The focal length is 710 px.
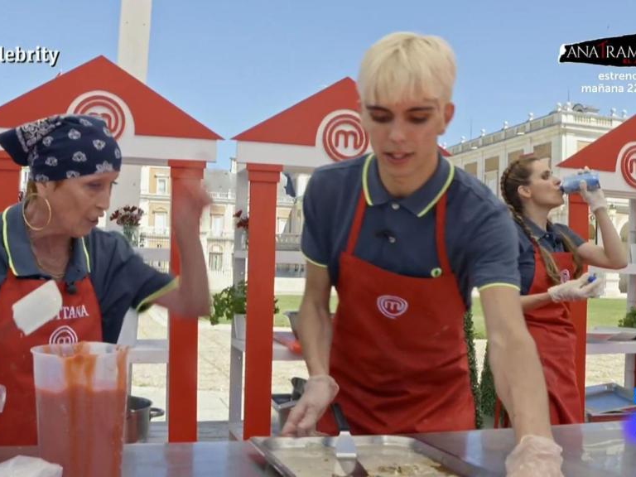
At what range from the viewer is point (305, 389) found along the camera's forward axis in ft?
5.30

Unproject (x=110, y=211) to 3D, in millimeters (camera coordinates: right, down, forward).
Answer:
(-1243, -161, 4204)

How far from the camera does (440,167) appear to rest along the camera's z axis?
173 centimetres

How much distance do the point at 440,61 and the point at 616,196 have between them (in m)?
4.28

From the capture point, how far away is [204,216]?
1.54 m

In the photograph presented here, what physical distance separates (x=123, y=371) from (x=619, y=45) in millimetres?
7656

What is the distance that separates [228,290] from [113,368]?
3.18m

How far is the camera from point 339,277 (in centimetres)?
184

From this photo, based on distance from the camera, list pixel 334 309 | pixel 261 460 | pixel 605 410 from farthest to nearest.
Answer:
pixel 605 410 > pixel 334 309 > pixel 261 460

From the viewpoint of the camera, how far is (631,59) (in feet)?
24.5

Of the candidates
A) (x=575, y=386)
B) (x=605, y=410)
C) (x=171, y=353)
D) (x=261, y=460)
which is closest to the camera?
(x=261, y=460)

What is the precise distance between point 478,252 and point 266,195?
2.41m

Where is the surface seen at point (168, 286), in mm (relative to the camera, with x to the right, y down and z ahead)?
(-382, 122, 1796)

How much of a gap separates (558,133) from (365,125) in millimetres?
25633

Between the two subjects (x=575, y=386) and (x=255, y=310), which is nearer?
(x=575, y=386)

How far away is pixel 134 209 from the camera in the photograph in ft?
13.4

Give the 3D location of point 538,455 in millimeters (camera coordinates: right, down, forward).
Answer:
(364, 358, 1182)

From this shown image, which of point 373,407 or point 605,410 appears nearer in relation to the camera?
point 373,407

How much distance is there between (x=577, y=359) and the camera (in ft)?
15.6

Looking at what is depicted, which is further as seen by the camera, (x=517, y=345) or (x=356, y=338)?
(x=356, y=338)

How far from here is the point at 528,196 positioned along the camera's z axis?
3.12m

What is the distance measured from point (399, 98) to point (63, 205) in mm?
793

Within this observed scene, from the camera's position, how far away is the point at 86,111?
3.54 meters
